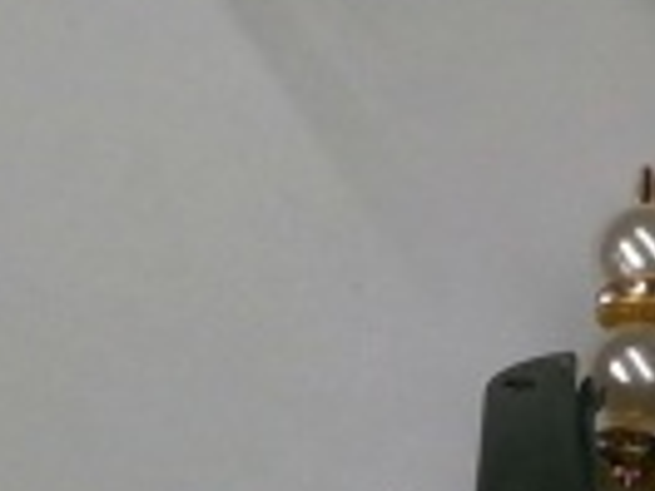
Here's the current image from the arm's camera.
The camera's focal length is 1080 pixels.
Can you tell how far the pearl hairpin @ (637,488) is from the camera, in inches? It's 3.4 in away.
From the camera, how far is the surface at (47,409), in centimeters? About 14.9 cm.
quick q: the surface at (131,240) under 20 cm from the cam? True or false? true
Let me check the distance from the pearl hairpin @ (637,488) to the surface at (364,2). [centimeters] About 8.8 cm, straight-line.
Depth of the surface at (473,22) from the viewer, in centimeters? Its depth is about 14.7 cm.
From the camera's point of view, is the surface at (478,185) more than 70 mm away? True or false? true
